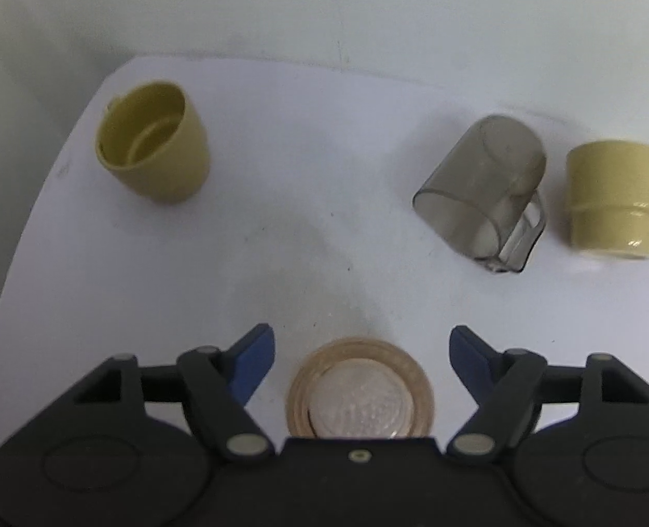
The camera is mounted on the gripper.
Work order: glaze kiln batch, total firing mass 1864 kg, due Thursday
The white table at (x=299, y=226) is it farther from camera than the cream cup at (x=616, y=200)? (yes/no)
Yes

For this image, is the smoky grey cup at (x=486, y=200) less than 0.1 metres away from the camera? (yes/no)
No

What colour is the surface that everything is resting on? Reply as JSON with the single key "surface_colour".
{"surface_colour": "white"}

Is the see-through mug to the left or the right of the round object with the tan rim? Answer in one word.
Right

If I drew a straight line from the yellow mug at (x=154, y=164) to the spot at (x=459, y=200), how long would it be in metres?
Roughly 0.205 metres.

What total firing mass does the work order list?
1864 kg

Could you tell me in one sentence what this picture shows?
A black gripper with blue-tipped fingers reaches over a white surface holding two yellow cups, a transparent grey mug and a round object with a tan rim.

